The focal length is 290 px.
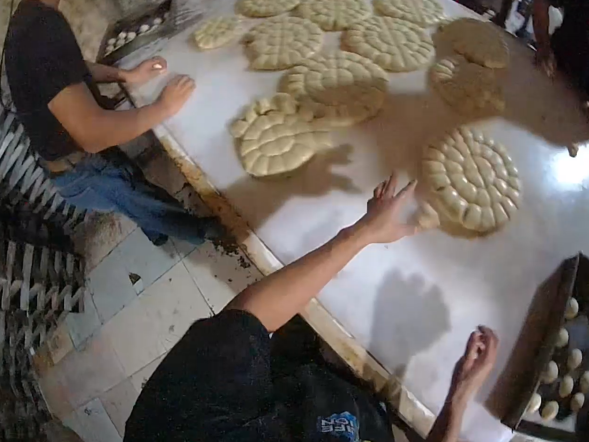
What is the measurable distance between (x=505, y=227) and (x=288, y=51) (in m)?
0.751

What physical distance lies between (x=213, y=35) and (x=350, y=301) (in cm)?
96.4

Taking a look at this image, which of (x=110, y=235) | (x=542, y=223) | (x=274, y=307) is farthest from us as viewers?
(x=110, y=235)

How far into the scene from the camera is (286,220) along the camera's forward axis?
62.5cm

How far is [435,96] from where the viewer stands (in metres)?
0.617

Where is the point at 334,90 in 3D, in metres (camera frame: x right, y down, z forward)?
(0.101, -0.326, 0.664)

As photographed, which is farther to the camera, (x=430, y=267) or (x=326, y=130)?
(x=326, y=130)

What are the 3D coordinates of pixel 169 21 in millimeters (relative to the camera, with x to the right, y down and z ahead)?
(-565, -890, 977)

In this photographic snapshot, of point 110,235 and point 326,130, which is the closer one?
point 326,130

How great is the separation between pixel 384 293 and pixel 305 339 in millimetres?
173

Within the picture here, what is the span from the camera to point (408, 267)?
0.527 meters

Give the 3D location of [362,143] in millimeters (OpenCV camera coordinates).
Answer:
(151, -170, 611)

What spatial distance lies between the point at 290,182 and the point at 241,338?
389 mm

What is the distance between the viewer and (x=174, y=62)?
89.7 centimetres

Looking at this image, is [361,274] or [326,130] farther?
[326,130]

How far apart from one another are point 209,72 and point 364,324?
88.7 cm

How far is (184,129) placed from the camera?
894mm

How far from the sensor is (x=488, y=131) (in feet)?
1.854

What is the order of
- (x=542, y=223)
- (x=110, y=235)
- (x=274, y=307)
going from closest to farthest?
(x=274, y=307), (x=542, y=223), (x=110, y=235)

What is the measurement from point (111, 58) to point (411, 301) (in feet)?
5.353

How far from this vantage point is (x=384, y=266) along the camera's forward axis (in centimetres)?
53.6

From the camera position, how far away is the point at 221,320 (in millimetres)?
362

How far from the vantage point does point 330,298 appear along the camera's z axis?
53.9 cm
